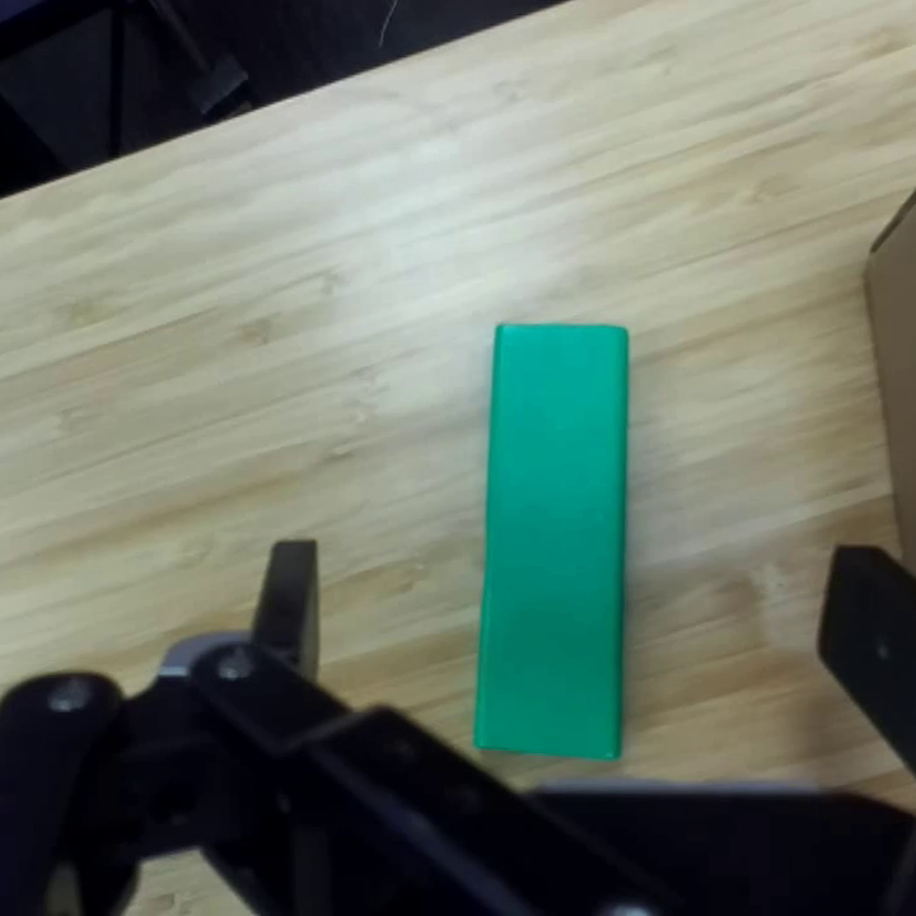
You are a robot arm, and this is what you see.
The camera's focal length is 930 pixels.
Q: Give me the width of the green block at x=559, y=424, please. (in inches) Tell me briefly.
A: Measured across, the green block at x=559, y=424 comes to 1.1 in.
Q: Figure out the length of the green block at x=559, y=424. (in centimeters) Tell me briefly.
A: The physical length of the green block at x=559, y=424 comes to roughly 8.9 cm.
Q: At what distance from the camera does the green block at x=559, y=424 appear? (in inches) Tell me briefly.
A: The green block at x=559, y=424 lies at roughly 7.8 in from the camera.
